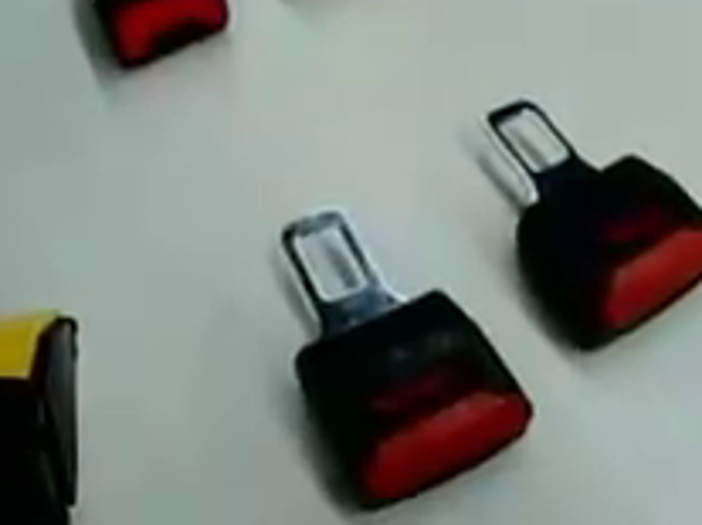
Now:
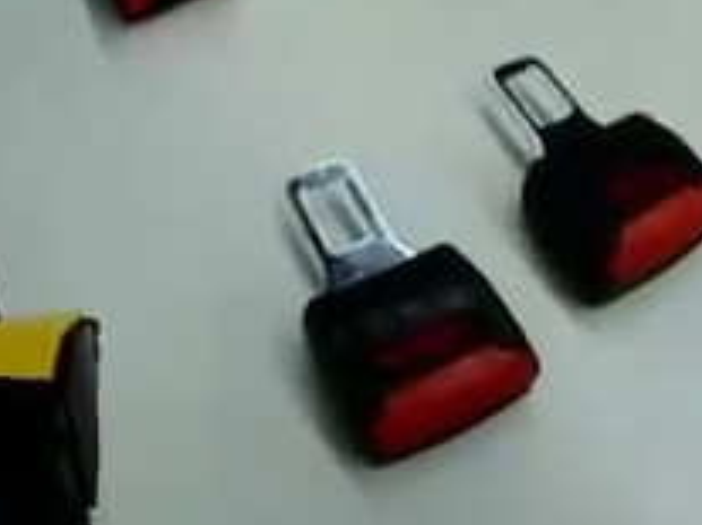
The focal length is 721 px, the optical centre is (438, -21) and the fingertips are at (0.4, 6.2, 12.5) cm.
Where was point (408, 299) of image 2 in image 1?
[400, 345]
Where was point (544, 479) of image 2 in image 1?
[540, 518]
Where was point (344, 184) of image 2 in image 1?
[338, 231]
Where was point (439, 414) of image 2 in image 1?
[431, 459]
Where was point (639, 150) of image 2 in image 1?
[633, 193]
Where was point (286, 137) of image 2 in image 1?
[282, 183]
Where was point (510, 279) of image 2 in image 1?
[502, 325]
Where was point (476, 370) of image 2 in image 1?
[468, 415]
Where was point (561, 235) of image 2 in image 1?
[554, 280]
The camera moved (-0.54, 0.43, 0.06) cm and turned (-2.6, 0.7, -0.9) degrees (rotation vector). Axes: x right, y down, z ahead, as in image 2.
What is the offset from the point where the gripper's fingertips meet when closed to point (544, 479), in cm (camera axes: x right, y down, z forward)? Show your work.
In image 1: (540, 518)
Lens distortion: large, but it has little effect on this depth
Without the rotation = (540, 518) rotated by (2.6, -0.7, 0.9) degrees = (520, 469)
Disparity in x = 520 - 544 = -24 px
Pixels from centre = 520 - 438 = 82 px
Depth = (focal length * move right - pixels from centre * move ahead) / disparity = (721 * (-0.54) - 82 * 0.06) / (-24) = (-389.34 - 4.92) / (-24) = -394.26 / (-24) = 16.4 cm
Right of the camera ~ 2.9 cm
Down from the camera ~ 13.9 cm
Offset = (right, down, depth) - fingertips = (2.9, 13.9, 16.4) - (0.4, 6.2, 12.5) = (2.5, 7.7, 3.9) cm
Between the fingers? no
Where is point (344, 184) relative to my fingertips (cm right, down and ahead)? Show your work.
In image 1: (338, 231)
Lens distortion: small
Without the rotation = (338, 231) rotated by (2.6, -0.7, 0.9) degrees = (327, 194)
Disparity in x = 327 - 344 = -17 px
Pixels from centre = 327 - 438 = -111 px
Depth = (focal length * move right - pixels from centre * move ahead) / disparity = (721 * (-0.54) - (-111) * 0.06) / (-17) = (-389.34 - (-6.66)) / (-17) = -382.68 / (-17) = 22.5 cm
Right of the camera ~ -3.0 cm
Down from the camera ~ 6.6 cm
Offset = (right, down, depth) - fingertips = (-3.0, 6.6, 22.5) - (0.4, 6.2, 12.5) = (-3.4, 0.4, 10.0) cm
Between the fingers? no
